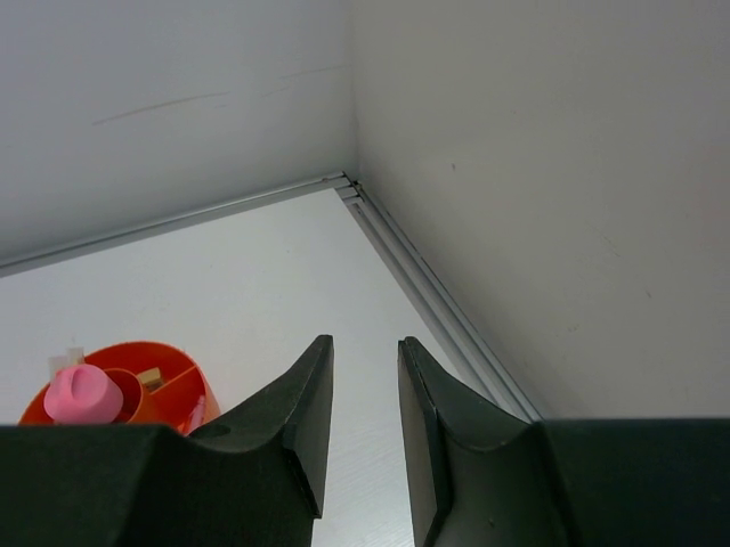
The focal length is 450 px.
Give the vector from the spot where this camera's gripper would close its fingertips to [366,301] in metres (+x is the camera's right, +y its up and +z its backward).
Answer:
(-0.006, -0.006, -0.413)

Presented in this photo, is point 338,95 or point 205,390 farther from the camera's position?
point 338,95

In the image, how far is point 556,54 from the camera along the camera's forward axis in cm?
33.5

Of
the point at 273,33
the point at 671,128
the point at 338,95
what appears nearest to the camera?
the point at 671,128

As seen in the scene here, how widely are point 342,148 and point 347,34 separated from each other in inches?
7.01

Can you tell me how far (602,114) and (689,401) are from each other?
0.219 m

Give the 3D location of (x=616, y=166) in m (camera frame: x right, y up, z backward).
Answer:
(0.174, 0.080, -0.318)

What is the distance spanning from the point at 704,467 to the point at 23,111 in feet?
2.290

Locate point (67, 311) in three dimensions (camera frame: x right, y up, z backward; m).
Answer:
(-0.373, -0.040, -0.542)

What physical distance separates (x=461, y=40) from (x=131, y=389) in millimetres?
427

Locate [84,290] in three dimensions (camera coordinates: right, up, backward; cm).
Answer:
(-36.7, -1.4, -56.5)

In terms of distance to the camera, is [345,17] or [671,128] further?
[345,17]

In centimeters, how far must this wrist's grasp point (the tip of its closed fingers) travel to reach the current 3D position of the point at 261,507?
9.5

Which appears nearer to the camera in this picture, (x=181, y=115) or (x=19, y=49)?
(x=19, y=49)

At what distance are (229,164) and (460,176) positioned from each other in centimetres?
37.3

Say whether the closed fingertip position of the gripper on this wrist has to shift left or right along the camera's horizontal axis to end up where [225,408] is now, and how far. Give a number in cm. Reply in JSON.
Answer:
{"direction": "left", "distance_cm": 15.1}

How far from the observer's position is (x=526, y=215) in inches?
16.68

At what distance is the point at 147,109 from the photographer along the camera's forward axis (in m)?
0.586

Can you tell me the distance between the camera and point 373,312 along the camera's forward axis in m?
0.551

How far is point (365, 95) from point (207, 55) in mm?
219

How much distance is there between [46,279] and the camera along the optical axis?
576 mm

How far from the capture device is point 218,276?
58.6 centimetres

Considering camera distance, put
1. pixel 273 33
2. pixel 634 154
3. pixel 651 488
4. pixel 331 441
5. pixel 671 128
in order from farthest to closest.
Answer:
pixel 273 33, pixel 331 441, pixel 634 154, pixel 671 128, pixel 651 488

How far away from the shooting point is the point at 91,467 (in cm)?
3.1

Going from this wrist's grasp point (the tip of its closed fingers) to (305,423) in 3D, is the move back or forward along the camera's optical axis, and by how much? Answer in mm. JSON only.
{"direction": "back", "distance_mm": 67}

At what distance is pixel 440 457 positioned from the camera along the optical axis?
0.206ft

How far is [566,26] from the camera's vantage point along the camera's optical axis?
1.048 ft
